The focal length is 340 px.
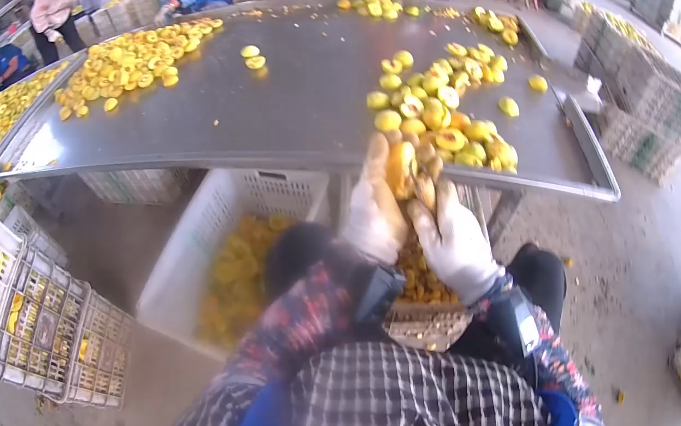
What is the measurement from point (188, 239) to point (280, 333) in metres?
0.66

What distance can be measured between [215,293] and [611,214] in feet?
5.00

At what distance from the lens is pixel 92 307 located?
0.78 metres

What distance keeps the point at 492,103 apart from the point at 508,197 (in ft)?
1.04

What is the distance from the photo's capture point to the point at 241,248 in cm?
101.0

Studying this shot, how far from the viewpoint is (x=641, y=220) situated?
3.327 ft

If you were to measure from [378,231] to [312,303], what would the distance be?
0.11 m

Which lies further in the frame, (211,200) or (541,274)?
(211,200)

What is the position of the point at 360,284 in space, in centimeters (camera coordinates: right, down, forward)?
(2.2, 7.7, 35.8)

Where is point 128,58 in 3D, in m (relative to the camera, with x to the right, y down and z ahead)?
(-0.975, -0.747, 1.207)

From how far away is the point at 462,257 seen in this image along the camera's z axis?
345mm

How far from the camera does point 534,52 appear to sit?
3.436ft

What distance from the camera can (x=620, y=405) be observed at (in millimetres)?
643

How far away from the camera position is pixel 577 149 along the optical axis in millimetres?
738

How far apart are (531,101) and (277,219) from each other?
890 millimetres

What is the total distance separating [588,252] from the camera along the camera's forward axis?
97.1cm

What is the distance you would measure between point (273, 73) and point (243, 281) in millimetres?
650

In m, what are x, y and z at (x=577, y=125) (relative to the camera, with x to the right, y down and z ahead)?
(0.670, -0.274, 0.765)

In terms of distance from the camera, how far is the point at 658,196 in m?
1.07
